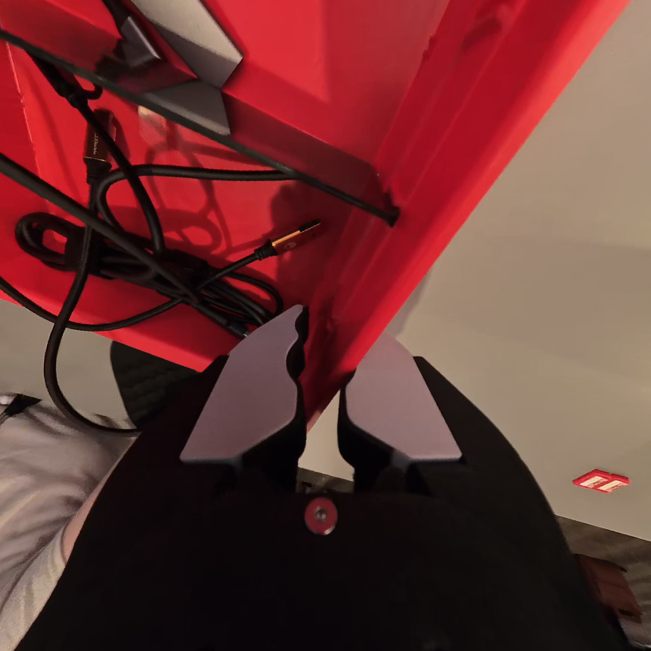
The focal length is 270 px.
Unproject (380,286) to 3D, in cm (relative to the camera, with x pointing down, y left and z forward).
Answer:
(-1.2, -1.6, 8.1)

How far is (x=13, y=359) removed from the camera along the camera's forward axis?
0.300 meters

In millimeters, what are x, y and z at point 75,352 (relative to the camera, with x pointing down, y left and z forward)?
(28, 254, 277)

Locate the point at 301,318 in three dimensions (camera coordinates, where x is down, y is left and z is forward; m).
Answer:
(-0.003, 0.011, 0.120)

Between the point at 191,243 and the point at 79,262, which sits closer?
the point at 79,262

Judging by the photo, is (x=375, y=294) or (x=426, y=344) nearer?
(x=375, y=294)

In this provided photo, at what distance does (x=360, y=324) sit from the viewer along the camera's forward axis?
0.086 meters

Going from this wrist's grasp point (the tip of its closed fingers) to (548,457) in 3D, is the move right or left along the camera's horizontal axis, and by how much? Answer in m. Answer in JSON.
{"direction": "right", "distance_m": 0.224}

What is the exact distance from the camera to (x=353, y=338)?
3.48 inches

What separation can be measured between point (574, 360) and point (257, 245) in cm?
23.6

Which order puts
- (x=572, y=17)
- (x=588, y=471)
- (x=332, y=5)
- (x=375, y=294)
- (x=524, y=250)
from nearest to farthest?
(x=572, y=17)
(x=375, y=294)
(x=332, y=5)
(x=524, y=250)
(x=588, y=471)

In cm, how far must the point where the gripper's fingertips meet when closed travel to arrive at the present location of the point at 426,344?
10.1

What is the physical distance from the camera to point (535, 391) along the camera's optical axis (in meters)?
0.220

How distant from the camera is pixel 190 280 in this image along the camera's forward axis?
0.170 metres

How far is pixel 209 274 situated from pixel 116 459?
0.369m

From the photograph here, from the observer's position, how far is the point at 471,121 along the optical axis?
62 millimetres

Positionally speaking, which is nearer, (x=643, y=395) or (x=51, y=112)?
(x=51, y=112)

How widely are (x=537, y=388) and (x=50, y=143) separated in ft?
1.189

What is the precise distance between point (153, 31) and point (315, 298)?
0.137 m

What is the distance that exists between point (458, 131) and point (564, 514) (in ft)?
1.850

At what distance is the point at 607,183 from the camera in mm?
132

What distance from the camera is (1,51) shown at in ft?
0.427

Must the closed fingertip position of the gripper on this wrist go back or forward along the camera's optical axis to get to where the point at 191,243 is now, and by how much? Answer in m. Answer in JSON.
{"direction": "forward", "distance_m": 0.030}

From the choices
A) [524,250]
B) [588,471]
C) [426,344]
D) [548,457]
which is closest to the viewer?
[524,250]

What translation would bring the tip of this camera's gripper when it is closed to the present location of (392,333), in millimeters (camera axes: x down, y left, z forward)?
(13, -52, 59)

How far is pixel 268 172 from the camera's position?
4.87 inches

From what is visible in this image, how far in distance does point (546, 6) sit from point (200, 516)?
11.2 centimetres
